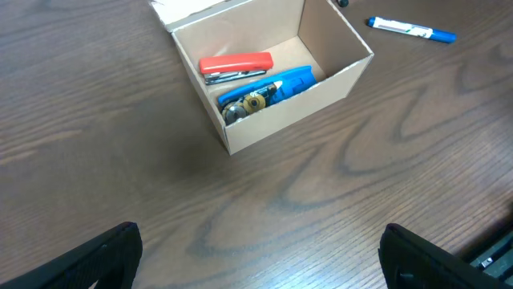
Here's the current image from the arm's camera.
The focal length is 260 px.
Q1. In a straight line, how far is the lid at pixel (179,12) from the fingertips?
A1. Approximately 416 millimetres.

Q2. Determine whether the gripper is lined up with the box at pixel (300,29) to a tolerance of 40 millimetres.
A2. Nope.

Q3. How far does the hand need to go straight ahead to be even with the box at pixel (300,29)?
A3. Approximately 371 millimetres.

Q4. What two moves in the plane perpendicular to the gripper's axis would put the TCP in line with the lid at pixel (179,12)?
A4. Left 126 millimetres, up 80 millimetres.

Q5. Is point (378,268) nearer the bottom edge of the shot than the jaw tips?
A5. Yep.

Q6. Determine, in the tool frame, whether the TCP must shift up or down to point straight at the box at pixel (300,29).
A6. Up.

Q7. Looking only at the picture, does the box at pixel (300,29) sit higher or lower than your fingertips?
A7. Higher.

